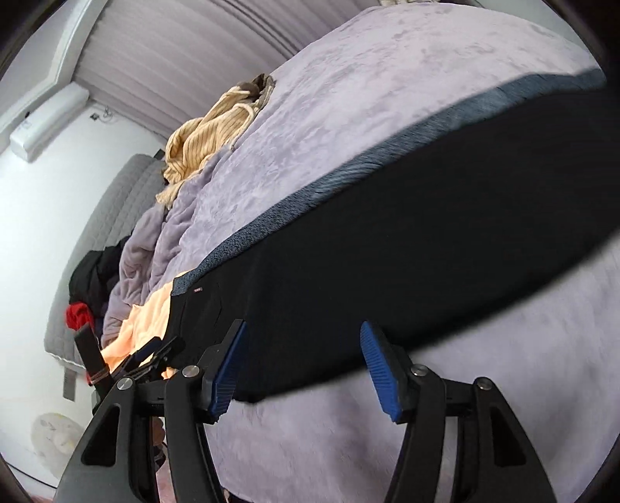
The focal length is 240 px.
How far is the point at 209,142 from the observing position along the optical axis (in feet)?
2.688

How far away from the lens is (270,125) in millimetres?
503

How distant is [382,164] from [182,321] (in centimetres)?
38.2

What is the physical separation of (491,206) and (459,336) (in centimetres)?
8.2

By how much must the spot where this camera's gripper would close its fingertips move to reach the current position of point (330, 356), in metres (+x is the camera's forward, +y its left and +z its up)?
(0.029, -0.018, -0.028)

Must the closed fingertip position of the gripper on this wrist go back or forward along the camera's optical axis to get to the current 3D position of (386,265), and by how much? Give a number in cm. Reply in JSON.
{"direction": "forward", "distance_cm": 2.9}

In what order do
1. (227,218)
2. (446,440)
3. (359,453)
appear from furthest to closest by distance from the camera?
1. (227,218)
2. (359,453)
3. (446,440)

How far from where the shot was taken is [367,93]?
0.288 m

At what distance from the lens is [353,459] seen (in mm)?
116

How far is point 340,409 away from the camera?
14.3 centimetres

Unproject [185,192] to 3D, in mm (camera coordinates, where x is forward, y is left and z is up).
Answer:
(740, 413, 251)

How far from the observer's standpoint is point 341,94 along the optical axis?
0.343 metres

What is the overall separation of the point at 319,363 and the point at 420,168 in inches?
6.60

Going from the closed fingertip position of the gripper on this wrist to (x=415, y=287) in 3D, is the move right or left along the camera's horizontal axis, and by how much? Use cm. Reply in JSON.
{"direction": "right", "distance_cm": 6.9}

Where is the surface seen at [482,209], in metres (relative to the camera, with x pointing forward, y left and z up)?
(0.116, -0.113, 0.034)

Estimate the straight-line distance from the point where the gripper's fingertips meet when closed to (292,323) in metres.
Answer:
0.071

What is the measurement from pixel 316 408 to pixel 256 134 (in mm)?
630

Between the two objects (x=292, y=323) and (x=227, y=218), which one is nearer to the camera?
(x=292, y=323)

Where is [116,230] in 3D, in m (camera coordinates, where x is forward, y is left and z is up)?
(1.167, 1.193, 0.213)

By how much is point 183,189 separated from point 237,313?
0.687 metres

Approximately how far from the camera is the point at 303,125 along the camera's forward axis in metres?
0.381

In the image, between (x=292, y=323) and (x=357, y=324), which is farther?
(x=292, y=323)

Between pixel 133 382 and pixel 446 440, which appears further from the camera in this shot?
pixel 446 440

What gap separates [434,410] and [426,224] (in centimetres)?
12.4

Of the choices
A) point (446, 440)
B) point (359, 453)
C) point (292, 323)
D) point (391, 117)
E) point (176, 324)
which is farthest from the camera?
point (176, 324)

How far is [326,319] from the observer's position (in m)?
0.177

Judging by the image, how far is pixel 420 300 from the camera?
0.431 ft
